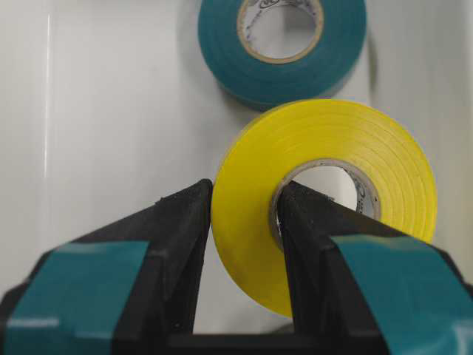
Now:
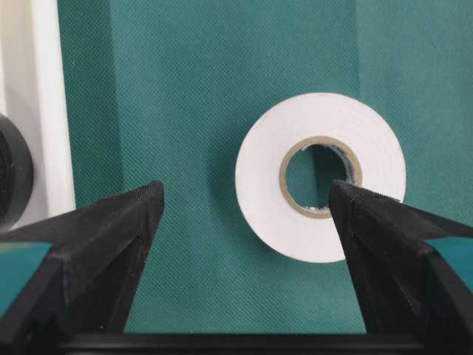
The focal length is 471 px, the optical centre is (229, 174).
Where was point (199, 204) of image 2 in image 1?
out of view
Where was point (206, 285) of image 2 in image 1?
out of view
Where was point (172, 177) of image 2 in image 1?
out of view
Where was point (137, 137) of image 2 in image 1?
out of view
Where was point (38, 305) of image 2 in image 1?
on the gripper
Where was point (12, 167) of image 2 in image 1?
out of view
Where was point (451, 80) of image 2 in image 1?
out of view
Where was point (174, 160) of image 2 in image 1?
out of view
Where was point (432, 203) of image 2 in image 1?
out of view
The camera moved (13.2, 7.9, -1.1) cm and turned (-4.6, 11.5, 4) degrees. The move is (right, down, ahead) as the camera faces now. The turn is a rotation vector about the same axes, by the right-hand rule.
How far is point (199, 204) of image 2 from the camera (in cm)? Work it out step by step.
In image 1: out of view, so can't triangulate
Estimated depth ≈ 22.5 cm
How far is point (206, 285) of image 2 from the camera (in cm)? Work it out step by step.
In image 1: out of view, so can't triangulate
Estimated depth ≈ 22.5 cm
